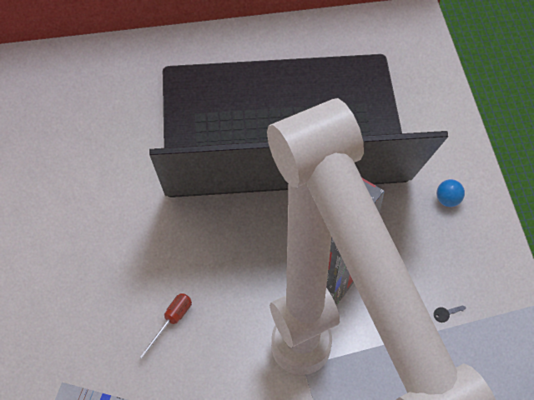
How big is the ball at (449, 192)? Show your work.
Real size ≈ 3.8 cm
Edge pixels: (436, 192), (464, 192)
Apparent size = 464 - 436 = 28 px
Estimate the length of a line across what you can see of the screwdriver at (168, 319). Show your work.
Real size ≈ 10.0 cm
Edge pixels: (140, 358), (187, 296)
Apparent size = √((187 - 140)² + (358 - 296)²) = 78 px
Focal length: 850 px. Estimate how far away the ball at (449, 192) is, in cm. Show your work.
Distance from the camera = focal length × real size / apparent size = 850 × 3.8 / 28 = 115.4 cm
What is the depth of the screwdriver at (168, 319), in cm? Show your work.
Distance from the camera = focal length × real size / apparent size = 850 × 10.0 / 78 = 109.0 cm
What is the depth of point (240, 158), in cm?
105.1
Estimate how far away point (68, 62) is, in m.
1.36
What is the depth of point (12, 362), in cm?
109.3
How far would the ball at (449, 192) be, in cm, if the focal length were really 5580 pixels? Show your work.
Distance from the camera = focal length × real size / apparent size = 5580 × 3.8 / 28 = 757.3 cm
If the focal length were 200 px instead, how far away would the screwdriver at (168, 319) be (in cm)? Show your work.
Distance from the camera = focal length × real size / apparent size = 200 × 10.0 / 78 = 25.6 cm
